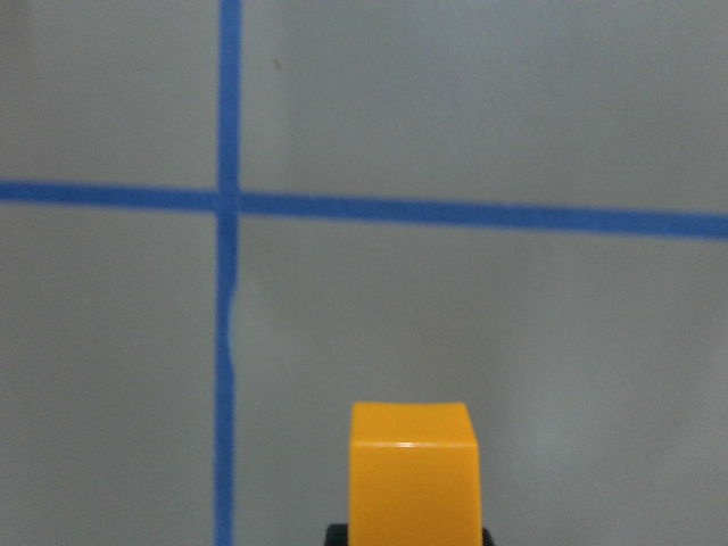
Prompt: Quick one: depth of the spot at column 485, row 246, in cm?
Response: Around 22.0 cm.

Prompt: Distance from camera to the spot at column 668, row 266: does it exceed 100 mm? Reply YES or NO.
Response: YES

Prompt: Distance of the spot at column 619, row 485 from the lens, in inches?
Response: Maybe 8.9 in.

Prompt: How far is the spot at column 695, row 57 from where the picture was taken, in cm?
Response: The depth is 20.4 cm.

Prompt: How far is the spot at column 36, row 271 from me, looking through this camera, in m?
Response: 0.245 m or so.

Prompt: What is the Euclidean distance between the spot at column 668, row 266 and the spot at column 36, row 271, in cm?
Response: Approximately 27.8 cm.

